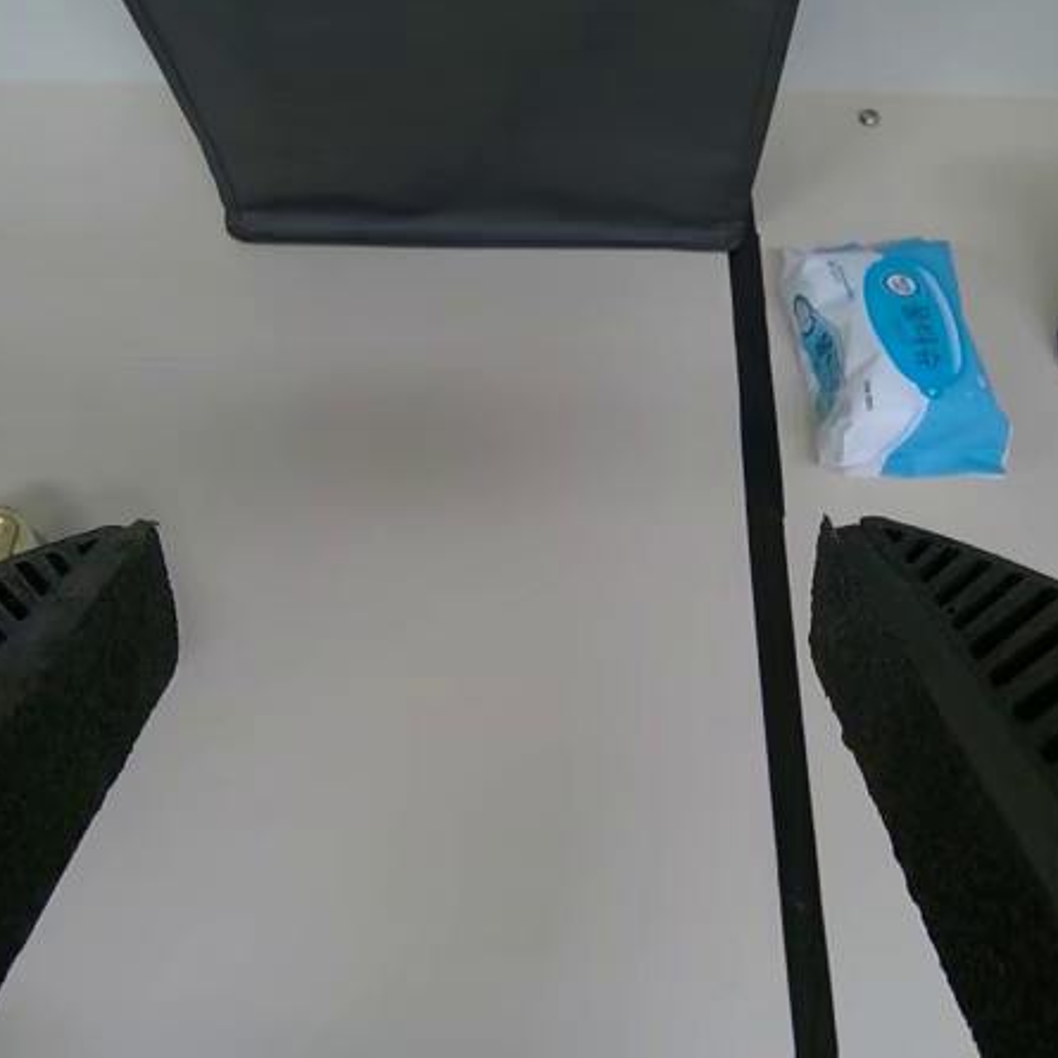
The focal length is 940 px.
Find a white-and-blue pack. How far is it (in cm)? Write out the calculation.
Pixel: (895, 369)
Edges: (871, 247), (921, 477)
Span in the image = √((921 − 871)² + (477 − 247)²) = 235 px
True span ≈ 12.1 cm
Distance from the camera = focal length × true span ÷ span in the image = 940 × 12.1 ÷ 235 = 48.4 cm
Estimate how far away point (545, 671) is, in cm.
43.4
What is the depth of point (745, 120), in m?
0.46
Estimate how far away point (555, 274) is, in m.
0.53
